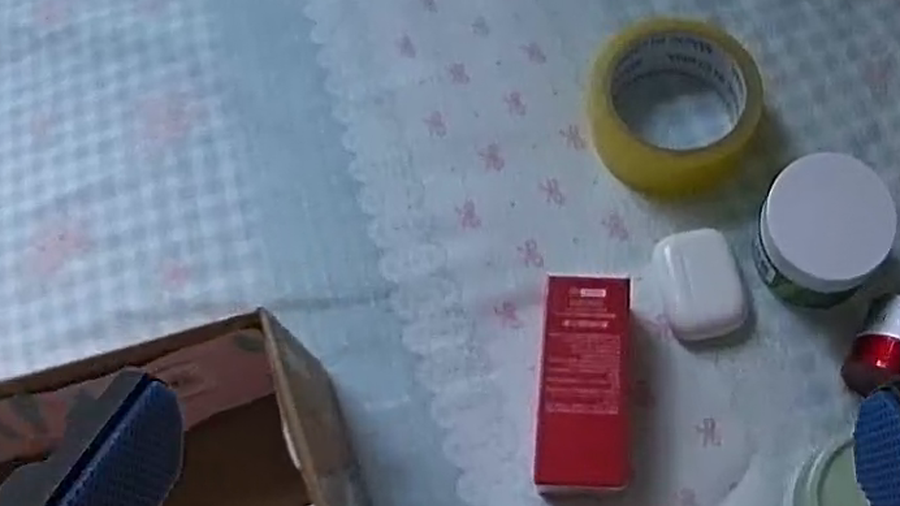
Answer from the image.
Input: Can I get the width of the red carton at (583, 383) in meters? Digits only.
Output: 0.040
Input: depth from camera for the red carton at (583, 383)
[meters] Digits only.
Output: 0.358
